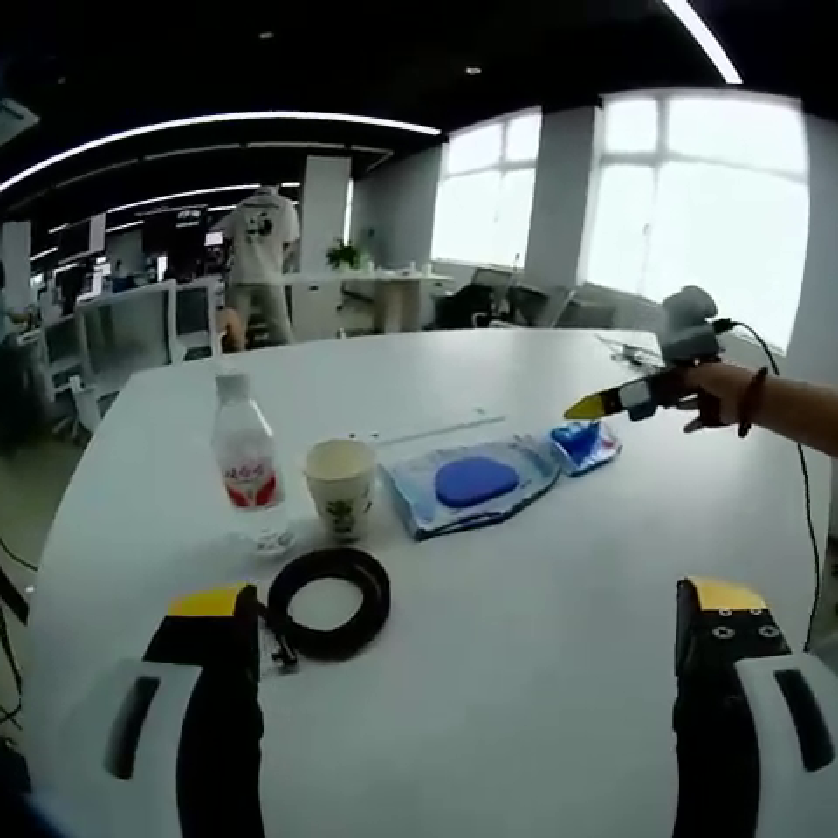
Q1. What size is the paper cup along its longest edge?
A1. About 97 millimeters.

